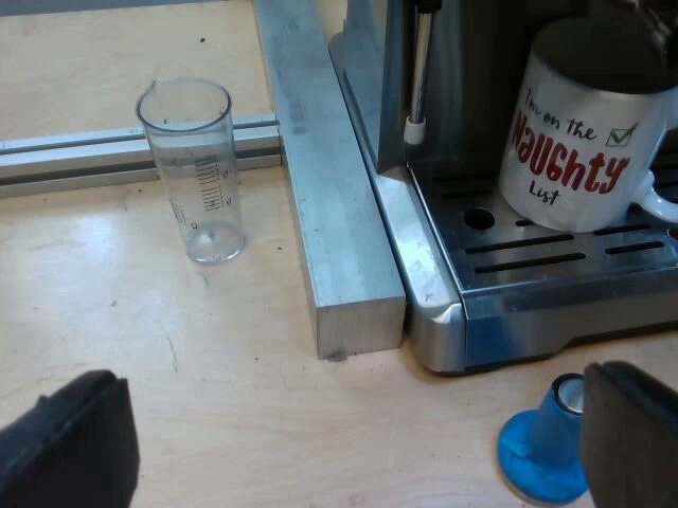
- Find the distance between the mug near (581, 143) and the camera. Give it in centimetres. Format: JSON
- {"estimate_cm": 33.4}
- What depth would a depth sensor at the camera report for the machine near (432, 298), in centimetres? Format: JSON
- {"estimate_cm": 34.9}
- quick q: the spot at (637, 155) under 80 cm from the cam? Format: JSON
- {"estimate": true}
